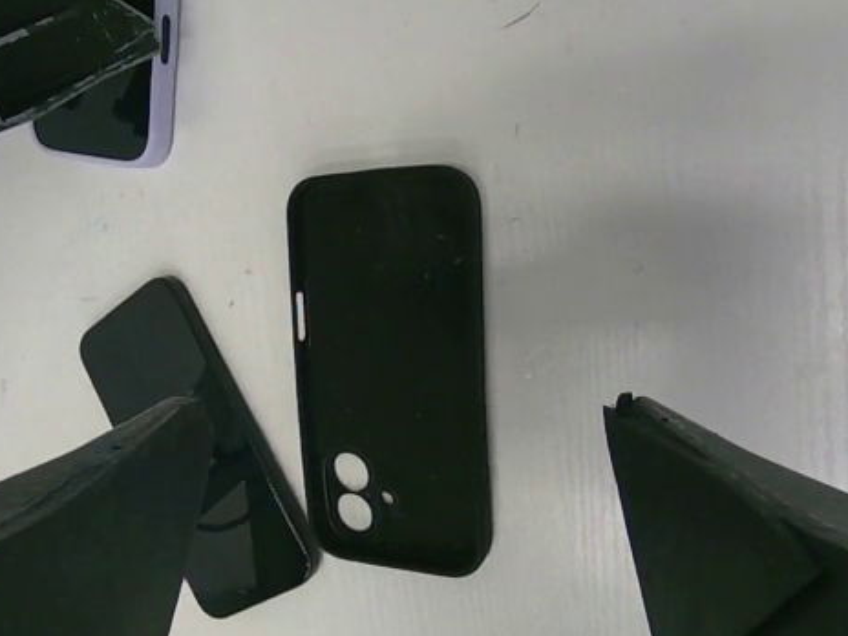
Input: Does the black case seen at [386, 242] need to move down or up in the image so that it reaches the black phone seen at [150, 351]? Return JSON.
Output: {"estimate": "down"}
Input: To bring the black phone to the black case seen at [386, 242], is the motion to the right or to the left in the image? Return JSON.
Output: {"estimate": "right"}
